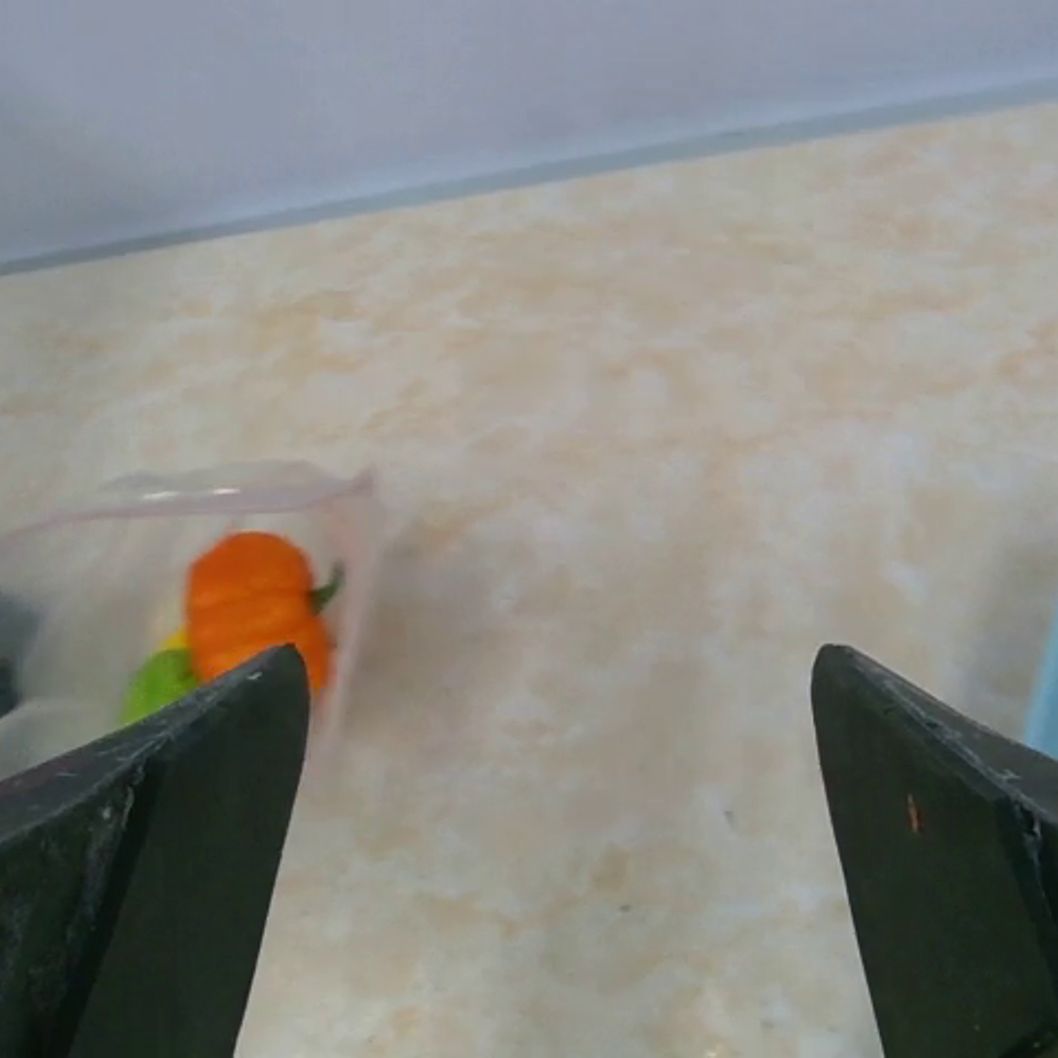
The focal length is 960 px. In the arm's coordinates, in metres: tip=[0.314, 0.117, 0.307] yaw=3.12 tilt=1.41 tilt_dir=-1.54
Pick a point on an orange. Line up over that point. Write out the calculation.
Orange: at (250, 602)
Going straight down, the gripper lands at: (783, 932)
Error right in the image ≈ -0.202 m
Error up in the image ≈ 0.127 m
Image right, in the arm's axes = (cos(yaw), sin(yaw)) = (cos(3.12), sin(3.12)) = (-1.000, 0.022)
Image up, in the arm's axes = (-sin(yaw), cos(yaw)) = (-0.022, -1.000)
Move = error right · image right + error up · image up = -0.202 · (-1.000, 0.022) + 0.127 · (-0.022, -1.000) = (0.199, -0.131) m
Target = tip + move = (0.314, 0.117) + (0.199, -0.131) = (0.513, -0.014) m
Distance to move = √(0.199² + (-0.131)²) = 0.238 m
Lined up before the move (within 0.02 m)? 0.238 ≥ 0.02, so no
